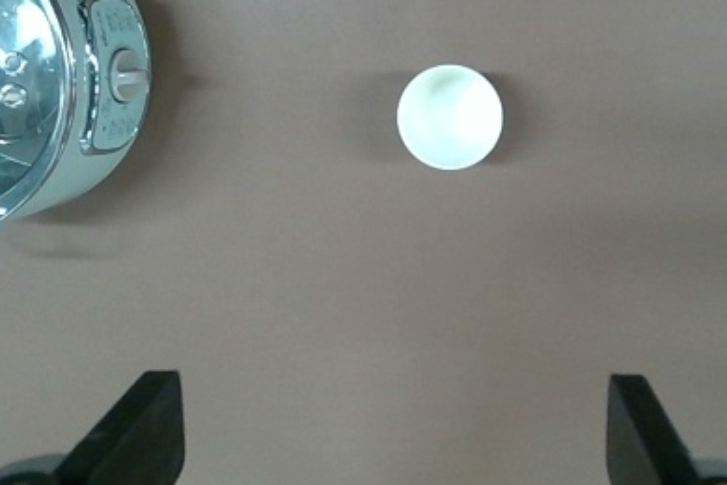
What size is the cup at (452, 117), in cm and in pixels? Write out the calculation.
True size ≈ 7.6 cm
Edge pixels: (397, 117), (502, 117)
Size in pixels = 502 − 397 = 105 px
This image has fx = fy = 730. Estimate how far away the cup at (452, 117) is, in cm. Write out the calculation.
Distance = focal length × true size ÷ size in pixels = 730 × 7.6 ÷ 105 = 52.8 cm
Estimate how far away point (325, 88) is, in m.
0.614
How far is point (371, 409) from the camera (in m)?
0.657
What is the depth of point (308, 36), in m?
0.608
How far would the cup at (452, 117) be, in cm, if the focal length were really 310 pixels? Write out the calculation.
Distance = focal length × true size ÷ size in pixels = 310 × 7.6 ÷ 105 = 22.4 cm
